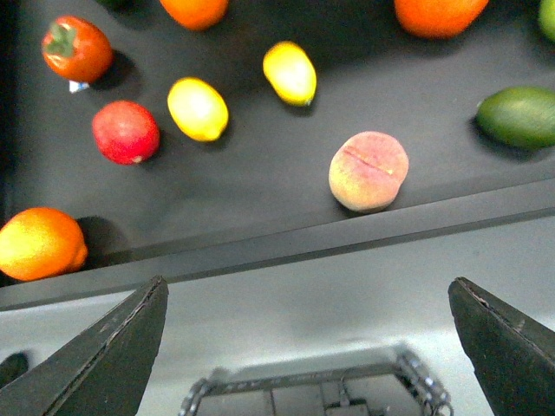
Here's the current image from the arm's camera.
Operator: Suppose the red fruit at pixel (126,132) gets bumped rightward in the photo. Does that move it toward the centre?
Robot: yes
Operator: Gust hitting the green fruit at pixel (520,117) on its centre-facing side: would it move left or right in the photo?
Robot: right
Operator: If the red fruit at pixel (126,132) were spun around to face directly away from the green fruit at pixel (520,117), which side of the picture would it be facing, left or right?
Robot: left
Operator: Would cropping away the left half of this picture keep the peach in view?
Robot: yes
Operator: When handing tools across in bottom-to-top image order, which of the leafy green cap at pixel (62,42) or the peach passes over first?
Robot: the peach
